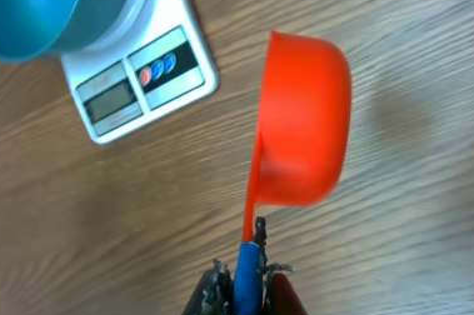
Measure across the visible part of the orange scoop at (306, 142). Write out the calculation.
Actual size ≈ 2.7 cm
Opposite edges: (257, 136), (344, 148)
Size in the image = √((344 - 257)² + (148 - 136)²) = 88 px
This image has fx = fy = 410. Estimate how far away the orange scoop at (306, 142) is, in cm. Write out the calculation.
Depth = focal length × actual size / size in the image = 410 × 2.7 / 88 = 12.6 cm
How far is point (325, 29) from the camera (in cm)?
31.9
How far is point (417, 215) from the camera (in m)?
0.301
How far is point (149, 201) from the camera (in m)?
0.405
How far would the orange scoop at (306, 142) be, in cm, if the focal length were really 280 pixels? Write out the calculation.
Depth = focal length × actual size / size in the image = 280 × 2.7 / 88 = 8.6 cm
